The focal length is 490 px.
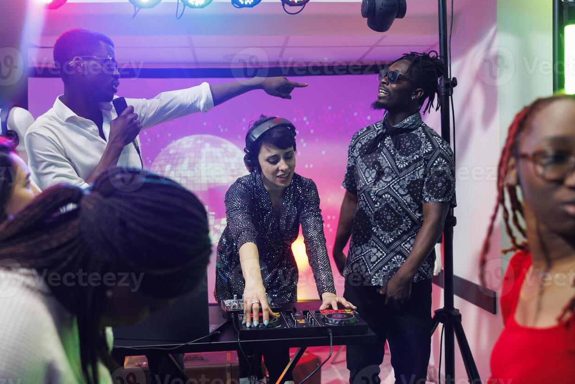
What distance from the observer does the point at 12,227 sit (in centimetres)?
90

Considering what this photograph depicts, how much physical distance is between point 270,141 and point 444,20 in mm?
1178

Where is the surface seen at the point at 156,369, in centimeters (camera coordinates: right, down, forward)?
(-57, 76, 213)

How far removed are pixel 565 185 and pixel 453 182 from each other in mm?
1610

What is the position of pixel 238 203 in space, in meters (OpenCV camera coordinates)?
(-0.24, 0.06, 2.35)

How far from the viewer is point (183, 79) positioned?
4362 mm

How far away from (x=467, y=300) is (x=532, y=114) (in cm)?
289

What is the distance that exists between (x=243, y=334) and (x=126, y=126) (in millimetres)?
1019

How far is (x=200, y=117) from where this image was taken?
14.3 ft

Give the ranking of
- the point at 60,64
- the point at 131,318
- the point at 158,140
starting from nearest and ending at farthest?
the point at 131,318 → the point at 60,64 → the point at 158,140

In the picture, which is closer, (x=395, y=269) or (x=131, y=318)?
(x=131, y=318)

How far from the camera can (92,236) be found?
0.84m

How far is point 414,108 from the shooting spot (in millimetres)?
2396

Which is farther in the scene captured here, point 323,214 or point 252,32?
point 323,214

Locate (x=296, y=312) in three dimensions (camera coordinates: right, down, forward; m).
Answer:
(0.04, 0.48, 1.98)

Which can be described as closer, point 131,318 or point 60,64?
point 131,318

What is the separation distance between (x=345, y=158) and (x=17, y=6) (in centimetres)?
277

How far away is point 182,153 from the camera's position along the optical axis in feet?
14.3

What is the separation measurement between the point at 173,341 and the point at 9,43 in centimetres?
249

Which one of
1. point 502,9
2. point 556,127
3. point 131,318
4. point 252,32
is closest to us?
point 556,127

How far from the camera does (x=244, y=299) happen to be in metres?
1.92

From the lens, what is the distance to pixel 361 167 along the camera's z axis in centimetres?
241

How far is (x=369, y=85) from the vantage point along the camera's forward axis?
4.49 meters
